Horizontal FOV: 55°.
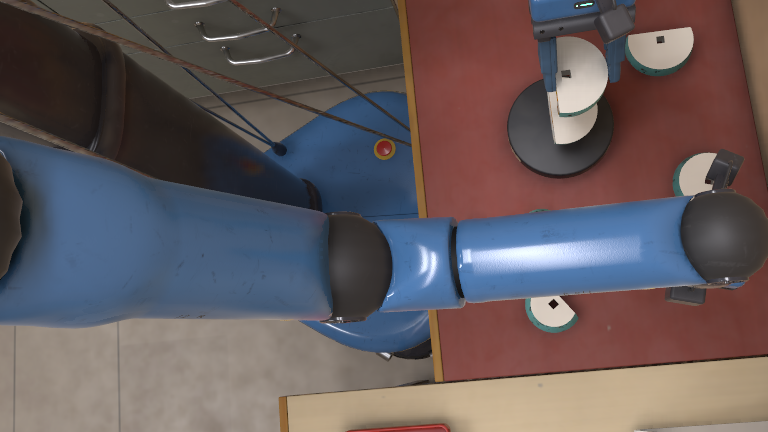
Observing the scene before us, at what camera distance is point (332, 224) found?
627 mm

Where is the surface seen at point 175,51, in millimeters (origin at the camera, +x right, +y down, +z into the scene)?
(-444, -350, 1569)

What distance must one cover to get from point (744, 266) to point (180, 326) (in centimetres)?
157.1

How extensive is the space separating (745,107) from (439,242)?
54.3 centimetres

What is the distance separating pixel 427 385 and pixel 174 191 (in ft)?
1.878

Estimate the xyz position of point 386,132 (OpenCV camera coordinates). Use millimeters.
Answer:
(5, -180, 1592)

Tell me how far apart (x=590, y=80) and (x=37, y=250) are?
0.582 metres

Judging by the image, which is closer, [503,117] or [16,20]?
[16,20]

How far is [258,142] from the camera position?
194.5 cm

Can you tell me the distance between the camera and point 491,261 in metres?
0.618

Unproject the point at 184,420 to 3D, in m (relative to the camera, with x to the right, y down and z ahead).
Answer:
(-0.501, 0.514, 1.853)

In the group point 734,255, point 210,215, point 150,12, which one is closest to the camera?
point 210,215

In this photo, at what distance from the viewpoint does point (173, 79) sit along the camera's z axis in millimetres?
1714

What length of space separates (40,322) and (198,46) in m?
1.238

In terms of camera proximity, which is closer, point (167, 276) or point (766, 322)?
point (167, 276)

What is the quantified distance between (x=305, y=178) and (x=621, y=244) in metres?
1.089

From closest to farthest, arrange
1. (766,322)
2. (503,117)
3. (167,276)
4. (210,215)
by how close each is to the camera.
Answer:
(167,276)
(210,215)
(766,322)
(503,117)

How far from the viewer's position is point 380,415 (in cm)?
96.4

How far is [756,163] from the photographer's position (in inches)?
36.40

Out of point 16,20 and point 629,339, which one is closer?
point 16,20

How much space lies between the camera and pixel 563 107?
78.1 cm

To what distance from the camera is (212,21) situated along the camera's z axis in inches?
57.16

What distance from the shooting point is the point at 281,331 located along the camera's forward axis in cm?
184.2
